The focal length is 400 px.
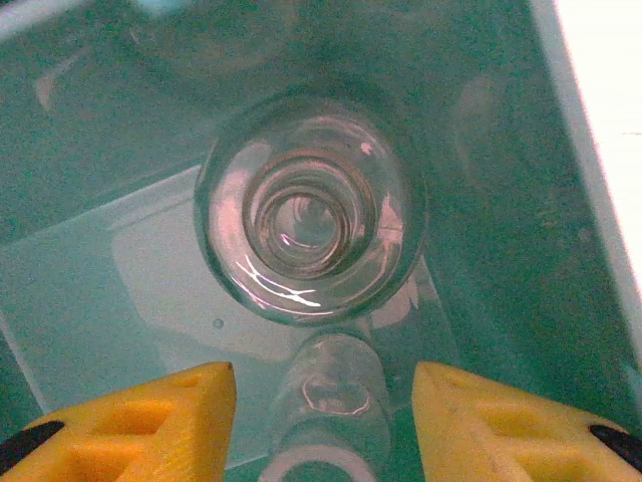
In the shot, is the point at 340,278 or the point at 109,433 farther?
the point at 340,278

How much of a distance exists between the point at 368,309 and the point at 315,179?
0.05m

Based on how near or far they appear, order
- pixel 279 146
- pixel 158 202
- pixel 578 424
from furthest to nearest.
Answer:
1. pixel 158 202
2. pixel 279 146
3. pixel 578 424

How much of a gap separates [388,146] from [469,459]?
0.291 feet

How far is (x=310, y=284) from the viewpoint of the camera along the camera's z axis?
0.13 m

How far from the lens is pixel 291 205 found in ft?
0.38

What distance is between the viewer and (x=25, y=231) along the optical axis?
18.3 cm

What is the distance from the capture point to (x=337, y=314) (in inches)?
5.21

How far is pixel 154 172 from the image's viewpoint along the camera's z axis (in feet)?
0.58

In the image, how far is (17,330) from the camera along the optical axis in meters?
0.19

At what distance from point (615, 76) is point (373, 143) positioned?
0.420 ft

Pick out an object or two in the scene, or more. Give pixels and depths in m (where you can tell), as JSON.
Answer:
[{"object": "small glass vial", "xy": [330, 393]}, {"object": "wider round flask", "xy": [312, 222], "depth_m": 0.117}]

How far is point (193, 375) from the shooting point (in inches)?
3.24

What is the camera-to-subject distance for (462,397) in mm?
72

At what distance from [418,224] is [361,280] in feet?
0.09

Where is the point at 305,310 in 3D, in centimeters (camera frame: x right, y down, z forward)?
(-0.5, 2.3, 13.1)

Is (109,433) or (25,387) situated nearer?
(109,433)

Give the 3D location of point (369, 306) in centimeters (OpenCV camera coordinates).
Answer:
(1.7, 2.2, 13.5)
